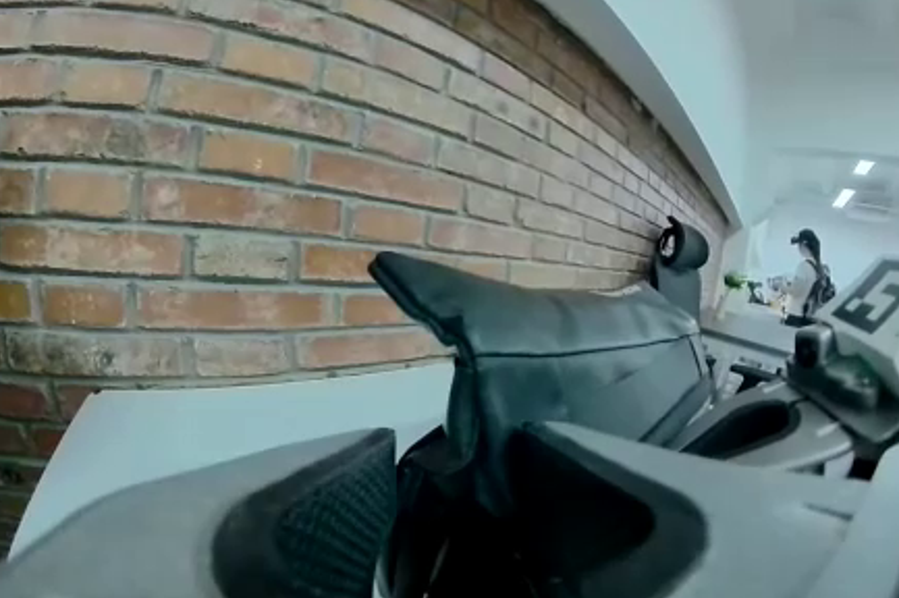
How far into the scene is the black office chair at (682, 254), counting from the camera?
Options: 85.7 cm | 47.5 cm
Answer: 85.7 cm
